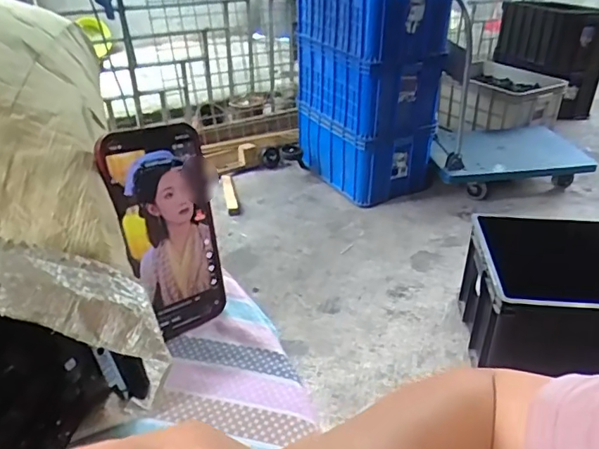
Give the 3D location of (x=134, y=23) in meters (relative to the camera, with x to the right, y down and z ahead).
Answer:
(-0.816, -0.997, 2.598)

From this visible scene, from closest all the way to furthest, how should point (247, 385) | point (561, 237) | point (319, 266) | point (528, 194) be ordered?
point (247, 385)
point (561, 237)
point (319, 266)
point (528, 194)

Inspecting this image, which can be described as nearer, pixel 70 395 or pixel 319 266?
pixel 70 395

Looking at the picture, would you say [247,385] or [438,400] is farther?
[247,385]

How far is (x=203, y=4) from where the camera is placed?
2.692 metres

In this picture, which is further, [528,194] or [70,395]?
[528,194]

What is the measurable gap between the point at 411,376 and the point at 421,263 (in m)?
0.575

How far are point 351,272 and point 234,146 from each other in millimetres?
1081

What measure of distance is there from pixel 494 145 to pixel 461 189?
333 millimetres

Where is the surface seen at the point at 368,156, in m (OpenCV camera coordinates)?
(0.303, -0.297, 2.213)

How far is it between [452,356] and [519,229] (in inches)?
16.74

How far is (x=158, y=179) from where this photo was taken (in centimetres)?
39.1

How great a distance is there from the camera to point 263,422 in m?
0.343

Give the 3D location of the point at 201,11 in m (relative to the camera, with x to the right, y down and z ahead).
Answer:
(-0.507, -1.110, 2.705)

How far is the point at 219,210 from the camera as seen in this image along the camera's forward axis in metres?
2.227

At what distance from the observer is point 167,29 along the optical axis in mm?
2654

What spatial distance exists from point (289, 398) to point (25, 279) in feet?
0.605

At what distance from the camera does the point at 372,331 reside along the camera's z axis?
5.178 feet

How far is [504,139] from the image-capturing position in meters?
2.523

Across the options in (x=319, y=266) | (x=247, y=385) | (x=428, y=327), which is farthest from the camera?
(x=319, y=266)

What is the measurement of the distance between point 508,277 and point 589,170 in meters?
1.424

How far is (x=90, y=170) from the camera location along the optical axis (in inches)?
14.02

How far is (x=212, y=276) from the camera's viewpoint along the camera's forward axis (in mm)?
431
